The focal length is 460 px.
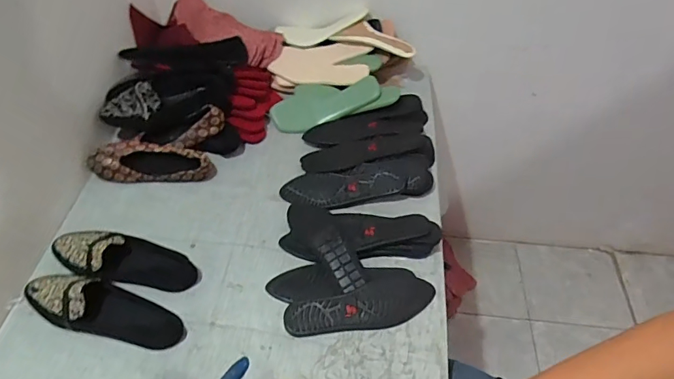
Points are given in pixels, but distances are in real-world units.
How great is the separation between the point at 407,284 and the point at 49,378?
0.552m

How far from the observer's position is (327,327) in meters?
0.714

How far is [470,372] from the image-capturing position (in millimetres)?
714

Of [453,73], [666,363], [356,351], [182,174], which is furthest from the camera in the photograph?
[453,73]

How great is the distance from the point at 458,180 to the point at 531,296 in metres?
0.497

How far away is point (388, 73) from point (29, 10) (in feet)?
2.460

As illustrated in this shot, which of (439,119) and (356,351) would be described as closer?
(356,351)

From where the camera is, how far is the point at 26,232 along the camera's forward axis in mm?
772

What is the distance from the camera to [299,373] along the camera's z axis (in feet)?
2.211

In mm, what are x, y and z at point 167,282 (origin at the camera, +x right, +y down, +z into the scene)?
(-281, 154, 765)

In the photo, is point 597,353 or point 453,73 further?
point 453,73

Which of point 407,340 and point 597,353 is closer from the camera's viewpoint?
point 597,353

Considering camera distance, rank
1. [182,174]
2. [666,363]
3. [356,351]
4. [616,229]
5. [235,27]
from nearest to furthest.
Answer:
[666,363]
[356,351]
[182,174]
[235,27]
[616,229]

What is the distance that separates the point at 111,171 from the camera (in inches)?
35.48

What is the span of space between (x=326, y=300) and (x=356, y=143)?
0.350 metres

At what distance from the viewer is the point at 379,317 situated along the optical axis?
729 mm

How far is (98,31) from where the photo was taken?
3.149 feet

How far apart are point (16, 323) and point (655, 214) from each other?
1931mm

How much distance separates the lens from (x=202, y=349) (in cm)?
69.8

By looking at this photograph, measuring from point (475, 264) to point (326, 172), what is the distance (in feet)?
3.379

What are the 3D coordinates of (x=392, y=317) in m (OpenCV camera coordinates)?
(0.088, 0.203, 0.731)

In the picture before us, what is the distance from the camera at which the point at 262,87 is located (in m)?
1.051

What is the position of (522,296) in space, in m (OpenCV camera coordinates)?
(0.663, 0.381, 1.644)
